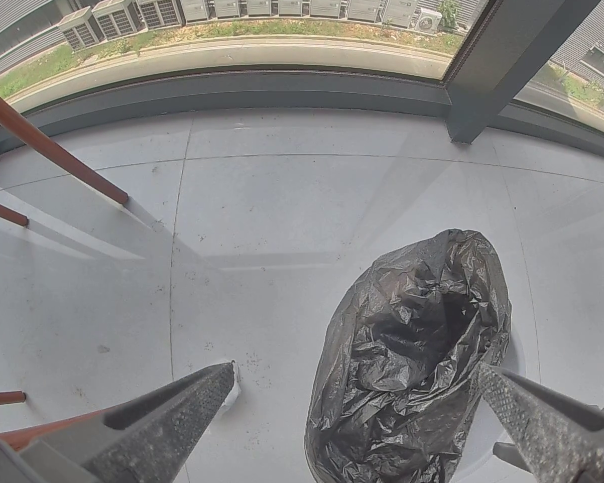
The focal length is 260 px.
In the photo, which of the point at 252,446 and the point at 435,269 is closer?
the point at 435,269

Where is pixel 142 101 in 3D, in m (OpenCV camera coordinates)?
(-0.385, -0.324, 0.534)

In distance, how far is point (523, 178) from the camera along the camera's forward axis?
550 mm

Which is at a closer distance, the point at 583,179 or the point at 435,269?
the point at 435,269

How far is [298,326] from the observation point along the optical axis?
46.2 cm

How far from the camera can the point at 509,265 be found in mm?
487

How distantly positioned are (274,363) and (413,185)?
0.463 m

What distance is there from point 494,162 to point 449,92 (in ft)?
0.730

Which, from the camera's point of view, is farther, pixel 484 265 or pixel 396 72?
pixel 396 72

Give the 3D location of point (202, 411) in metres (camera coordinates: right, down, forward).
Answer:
(-0.036, 0.058, 0.079)

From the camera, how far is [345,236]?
1.659 feet

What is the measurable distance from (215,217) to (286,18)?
0.437 meters

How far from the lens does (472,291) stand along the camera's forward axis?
0.236 m

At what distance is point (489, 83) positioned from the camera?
398mm

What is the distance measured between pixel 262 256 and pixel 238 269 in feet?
0.164

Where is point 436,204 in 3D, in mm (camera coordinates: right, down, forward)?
(294, -84, 525)

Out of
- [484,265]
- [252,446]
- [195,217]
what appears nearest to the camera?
[484,265]

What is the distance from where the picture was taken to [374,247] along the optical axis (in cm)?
50.1

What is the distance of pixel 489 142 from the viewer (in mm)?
576

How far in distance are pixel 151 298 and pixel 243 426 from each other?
0.290 meters

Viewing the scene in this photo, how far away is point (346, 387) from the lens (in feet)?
0.663

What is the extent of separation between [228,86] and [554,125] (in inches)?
38.40

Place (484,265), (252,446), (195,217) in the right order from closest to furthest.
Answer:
(484,265) → (252,446) → (195,217)
